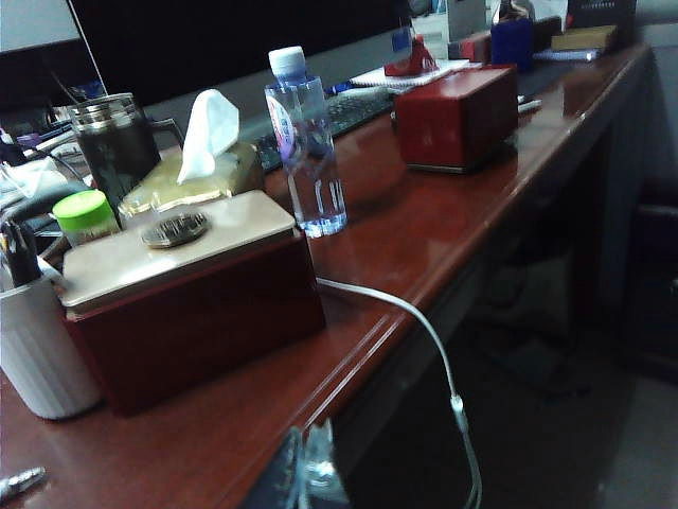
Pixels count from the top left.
How far off is the spot at (370, 389) from whoever took this picture? Give it in centimetres. 33.7
distance from camera to the spot at (525, 317)? Give it in centimetres. 138.4
Tell me the distance from the viewpoint to the dark red box at (192, 308). Give it in centimetres. 31.7
